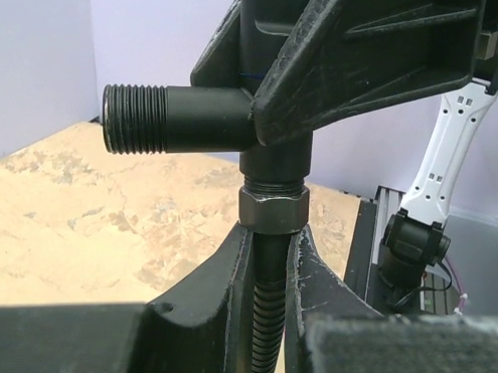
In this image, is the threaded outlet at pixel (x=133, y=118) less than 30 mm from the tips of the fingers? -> no
